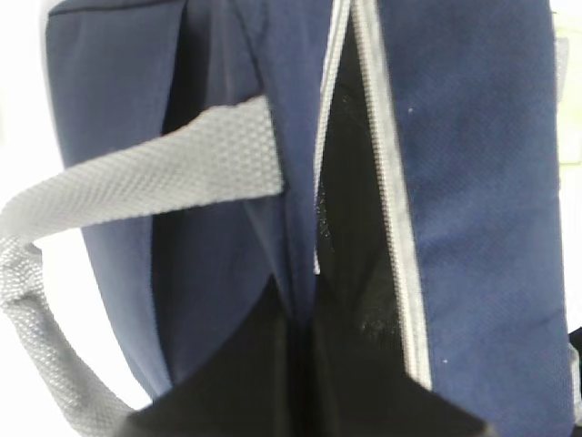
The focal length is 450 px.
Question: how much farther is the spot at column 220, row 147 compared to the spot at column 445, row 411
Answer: 33 millimetres

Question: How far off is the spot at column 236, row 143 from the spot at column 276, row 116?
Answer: 10 millimetres

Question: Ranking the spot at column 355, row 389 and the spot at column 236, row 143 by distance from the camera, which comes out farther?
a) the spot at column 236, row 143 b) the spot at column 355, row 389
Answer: a

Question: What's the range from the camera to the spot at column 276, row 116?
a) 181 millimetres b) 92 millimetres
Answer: b

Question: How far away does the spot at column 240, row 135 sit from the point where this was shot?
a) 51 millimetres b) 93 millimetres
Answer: b

